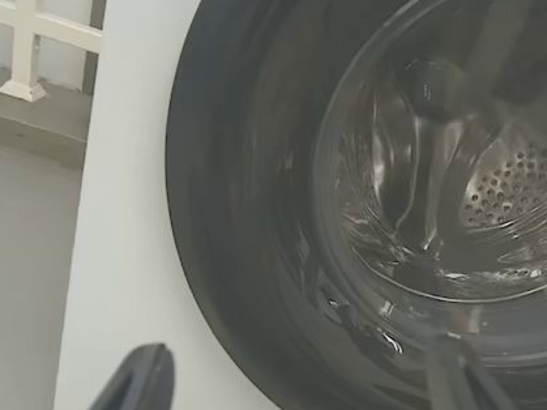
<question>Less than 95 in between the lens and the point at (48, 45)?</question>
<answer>yep</answer>
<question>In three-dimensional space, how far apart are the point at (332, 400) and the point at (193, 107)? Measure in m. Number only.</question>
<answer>0.234</answer>
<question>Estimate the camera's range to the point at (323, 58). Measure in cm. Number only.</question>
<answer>39.0</answer>
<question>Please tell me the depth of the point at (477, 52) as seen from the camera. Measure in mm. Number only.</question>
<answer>428</answer>
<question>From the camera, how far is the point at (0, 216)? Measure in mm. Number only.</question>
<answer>1050</answer>
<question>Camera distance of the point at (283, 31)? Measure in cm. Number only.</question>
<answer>37.0</answer>
